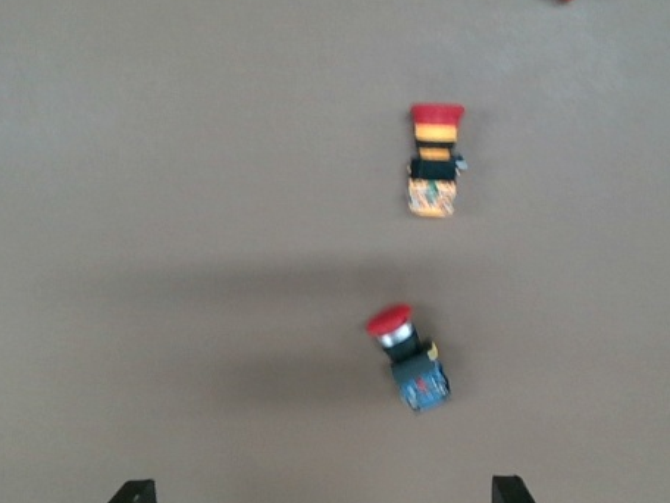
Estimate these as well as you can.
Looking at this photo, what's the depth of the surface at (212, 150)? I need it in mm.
451 millimetres, roughly.

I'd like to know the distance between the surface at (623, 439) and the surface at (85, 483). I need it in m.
I'd say 0.475 metres.

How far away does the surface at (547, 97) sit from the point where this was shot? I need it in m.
I'd say 0.402 metres.

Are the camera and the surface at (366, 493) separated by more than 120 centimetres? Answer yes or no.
No

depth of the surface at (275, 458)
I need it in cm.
It's roughly 48.7 centimetres from the lens.

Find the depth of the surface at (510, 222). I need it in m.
I'd estimate 0.420 metres.

